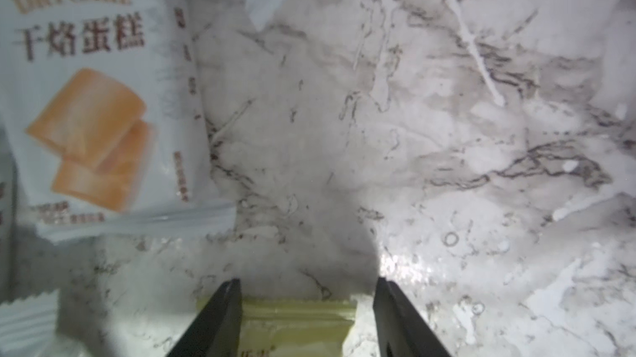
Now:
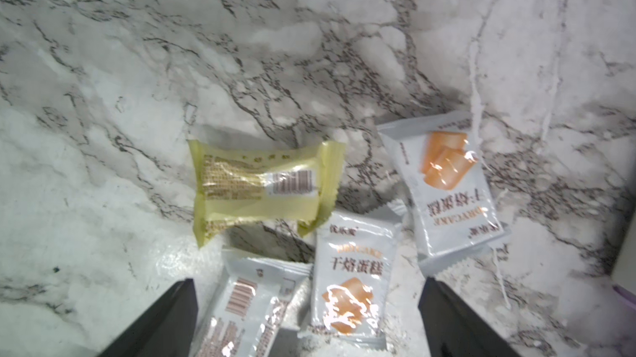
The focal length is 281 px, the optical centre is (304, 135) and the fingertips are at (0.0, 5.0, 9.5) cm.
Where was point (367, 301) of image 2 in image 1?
[136, 123]
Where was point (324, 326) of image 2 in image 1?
[64, 203]
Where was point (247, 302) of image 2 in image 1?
out of view
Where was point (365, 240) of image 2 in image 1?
out of view
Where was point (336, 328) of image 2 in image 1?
[94, 202]
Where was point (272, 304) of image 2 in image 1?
out of view
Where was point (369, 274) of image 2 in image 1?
[116, 53]
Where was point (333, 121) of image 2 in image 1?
out of view
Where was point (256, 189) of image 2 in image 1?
out of view
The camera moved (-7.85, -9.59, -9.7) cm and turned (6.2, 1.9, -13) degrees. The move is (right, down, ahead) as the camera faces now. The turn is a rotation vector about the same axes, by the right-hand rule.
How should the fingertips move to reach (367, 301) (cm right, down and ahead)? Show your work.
Match in image 1: (136, 123)
Lens distortion: small
Without the rotation = (136, 123) rotated by (-6.2, -1.9, 13) degrees = (128, 114)
Parallax in x = 128 - 367 = -239 px
Pixels from centre = 128 - 304 = -176 px
Depth = (focal length * move right - pixels from centre * move ahead) / parallax = (281 * (-7.85) - (-176) * (-9.7)) / (-239) = (-2205.85 - 1707.2) / (-239) = -3913.05 / (-239) = 16.4 cm
Right of the camera: about 3.7 cm
Down from the camera: about 9.1 cm
From the fingertips = (right, down, depth) - fingertips = (3.7, 9.1, 16.4) - (0.0, 5.0, 9.5) = (3.7, 4.1, 6.9) cm
Between the fingers? no
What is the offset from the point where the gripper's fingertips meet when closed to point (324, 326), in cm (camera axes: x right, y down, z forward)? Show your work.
Match in image 1: (64, 203)
Lens distortion: small
Without the rotation = (64, 203) rotated by (-6.2, -1.9, 13) degrees = (28, 178)
Parallax in x = 28 - 324 = -296 px
Pixels from centre = 28 - 304 = -276 px
Depth = (focal length * move right - pixels from centre * move ahead) / parallax = (281 * (-7.85) - (-276) * (-9.7)) / (-296) = (-2205.85 - 2677.2) / (-296) = -4883.05 / (-296) = 16.5 cm
Right of the camera: about 1.2 cm
Down from the camera: about 10.5 cm
From the fingertips = (right, down, depth) - fingertips = (1.2, 10.5, 16.5) - (0.0, 5.0, 9.5) = (1.2, 5.5, 7.0) cm
Between the fingers? no
